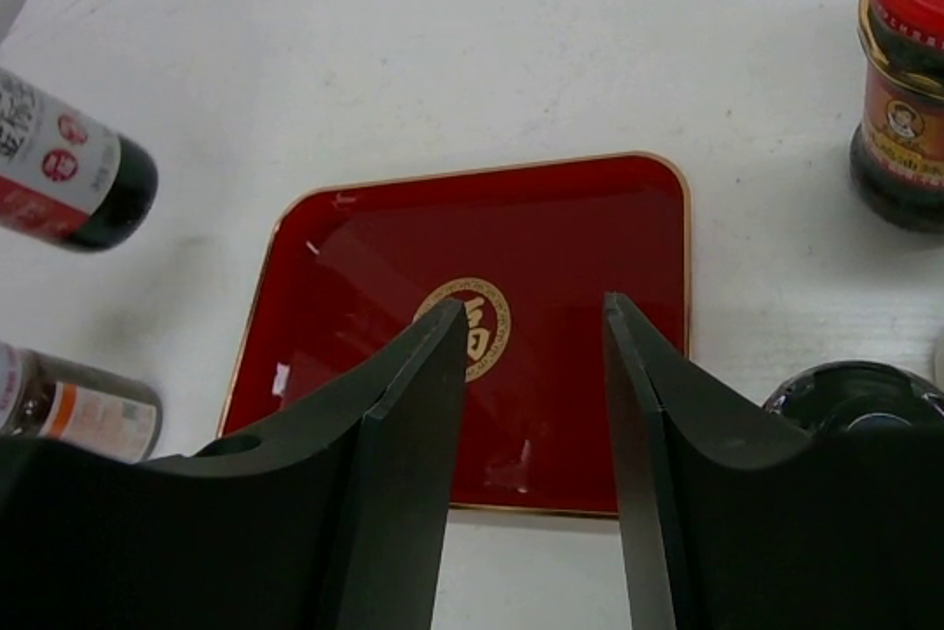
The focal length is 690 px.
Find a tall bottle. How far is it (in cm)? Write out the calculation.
Position in the image: (74, 182)
Edges: (19, 232), (84, 116)
Span in the image = √((84 - 19)² + (232 - 116)²) = 133 px
Physical span ≈ 5.9 cm
Depth = focal length · physical span / span in the image = 690 · 5.9 / 133 = 30.6 cm
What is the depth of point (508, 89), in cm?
40.9
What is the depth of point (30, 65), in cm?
61.7
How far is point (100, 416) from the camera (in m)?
0.350
